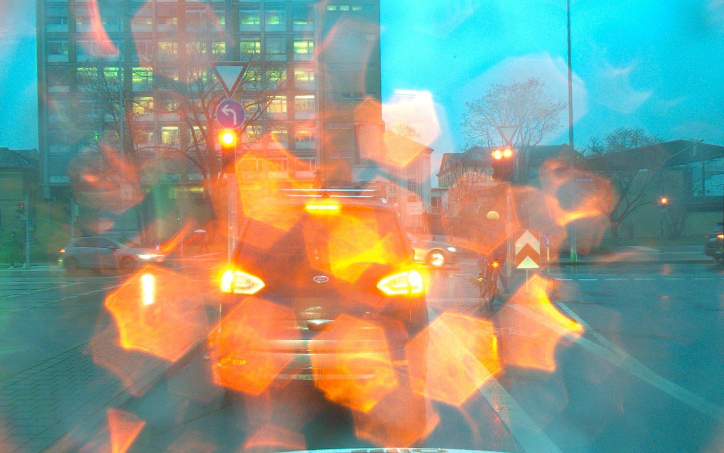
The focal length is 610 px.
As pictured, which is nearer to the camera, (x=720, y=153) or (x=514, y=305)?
(x=514, y=305)

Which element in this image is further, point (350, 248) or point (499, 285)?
point (499, 285)

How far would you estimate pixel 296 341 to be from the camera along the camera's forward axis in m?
4.62

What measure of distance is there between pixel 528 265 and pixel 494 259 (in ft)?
2.27

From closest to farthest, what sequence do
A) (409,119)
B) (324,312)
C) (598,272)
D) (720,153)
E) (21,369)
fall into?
(324,312)
(21,369)
(598,272)
(409,119)
(720,153)

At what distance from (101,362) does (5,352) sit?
222cm

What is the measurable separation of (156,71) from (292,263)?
8737 millimetres

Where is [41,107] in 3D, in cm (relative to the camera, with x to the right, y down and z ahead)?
(-4085, -1382, 7619)

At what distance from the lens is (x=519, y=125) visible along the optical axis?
15510 mm

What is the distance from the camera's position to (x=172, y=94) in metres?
12.3

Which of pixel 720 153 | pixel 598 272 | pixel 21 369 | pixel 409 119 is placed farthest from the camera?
pixel 720 153

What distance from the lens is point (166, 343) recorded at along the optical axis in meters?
7.20

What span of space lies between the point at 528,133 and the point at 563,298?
4.80 meters

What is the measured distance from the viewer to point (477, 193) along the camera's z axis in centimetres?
1258

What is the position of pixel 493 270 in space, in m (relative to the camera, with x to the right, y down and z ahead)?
(2.57, 0.93, 12.48)

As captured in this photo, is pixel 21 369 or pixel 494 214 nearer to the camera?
pixel 21 369

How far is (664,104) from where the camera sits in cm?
1160

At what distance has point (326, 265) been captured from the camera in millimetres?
4721

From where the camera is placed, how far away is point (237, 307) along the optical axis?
184 inches

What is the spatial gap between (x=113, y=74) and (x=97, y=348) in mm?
6591

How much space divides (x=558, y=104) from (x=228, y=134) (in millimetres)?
8098

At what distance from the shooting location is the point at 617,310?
39.1 ft

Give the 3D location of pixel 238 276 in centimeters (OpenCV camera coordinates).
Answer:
(-102, 41, 480)
